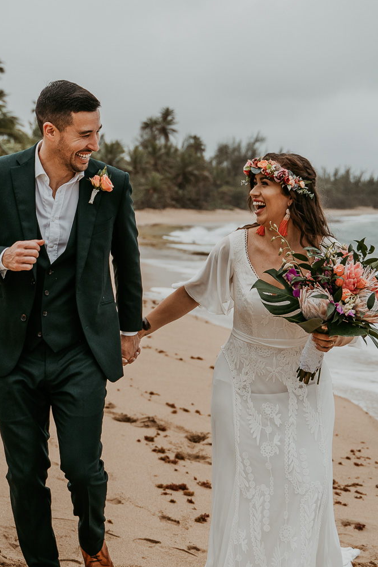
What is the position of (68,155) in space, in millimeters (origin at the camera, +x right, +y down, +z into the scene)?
(-540, -572, 3020)

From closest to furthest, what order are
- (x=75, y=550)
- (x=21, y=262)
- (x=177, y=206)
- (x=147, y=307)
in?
(x=21, y=262) → (x=75, y=550) → (x=147, y=307) → (x=177, y=206)

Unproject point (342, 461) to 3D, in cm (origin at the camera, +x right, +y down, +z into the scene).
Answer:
(134, 156, 574)

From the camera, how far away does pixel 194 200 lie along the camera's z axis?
62.5 meters

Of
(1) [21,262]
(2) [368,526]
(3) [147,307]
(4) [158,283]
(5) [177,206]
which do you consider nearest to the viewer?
(1) [21,262]

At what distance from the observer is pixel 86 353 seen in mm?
3063

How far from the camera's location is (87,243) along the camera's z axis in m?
3.07

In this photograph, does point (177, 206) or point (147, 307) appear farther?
point (177, 206)

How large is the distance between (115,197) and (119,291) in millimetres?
505

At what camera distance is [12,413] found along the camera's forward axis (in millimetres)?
2970

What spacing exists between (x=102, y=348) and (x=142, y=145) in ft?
204

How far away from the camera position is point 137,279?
11.2 feet

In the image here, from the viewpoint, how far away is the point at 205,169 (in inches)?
2517

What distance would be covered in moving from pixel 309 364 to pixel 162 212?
5467cm

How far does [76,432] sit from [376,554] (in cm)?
224

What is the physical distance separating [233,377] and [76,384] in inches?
31.3

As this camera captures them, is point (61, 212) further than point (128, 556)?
No

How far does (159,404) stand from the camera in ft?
21.8

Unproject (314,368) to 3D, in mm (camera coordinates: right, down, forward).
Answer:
(594, 403, 3110)

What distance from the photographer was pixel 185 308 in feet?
11.9

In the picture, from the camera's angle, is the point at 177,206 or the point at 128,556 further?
the point at 177,206

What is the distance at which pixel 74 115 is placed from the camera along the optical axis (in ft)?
9.74

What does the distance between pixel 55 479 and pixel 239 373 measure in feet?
6.41
